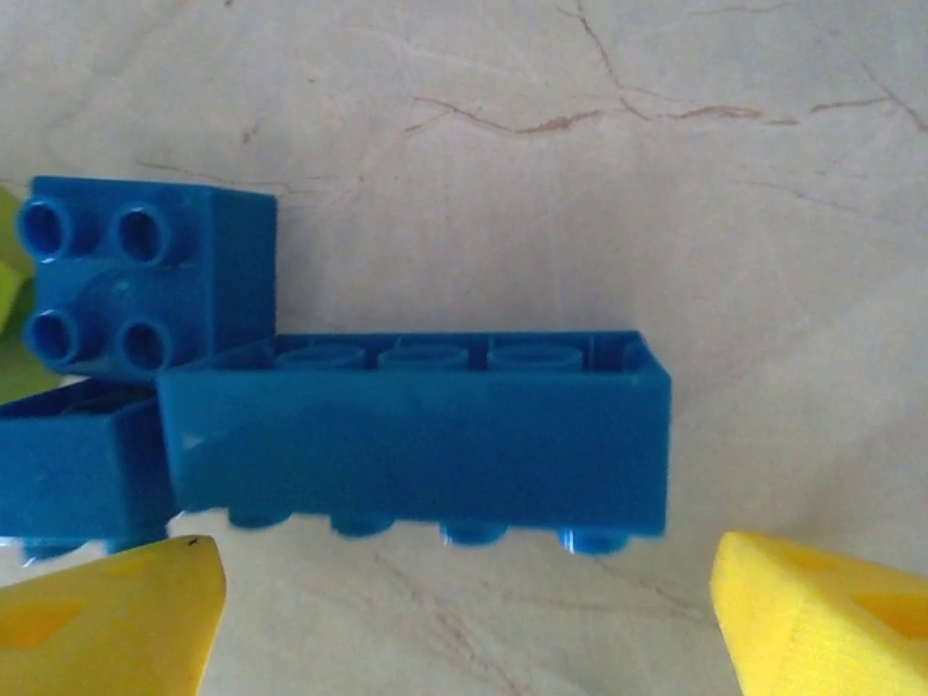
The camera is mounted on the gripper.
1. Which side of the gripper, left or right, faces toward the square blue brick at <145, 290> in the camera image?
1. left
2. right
1.
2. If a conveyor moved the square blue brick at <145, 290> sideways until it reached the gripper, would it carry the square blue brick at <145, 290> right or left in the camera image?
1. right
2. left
1.
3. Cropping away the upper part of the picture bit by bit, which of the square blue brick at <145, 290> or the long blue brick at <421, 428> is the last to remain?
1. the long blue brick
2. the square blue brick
1.
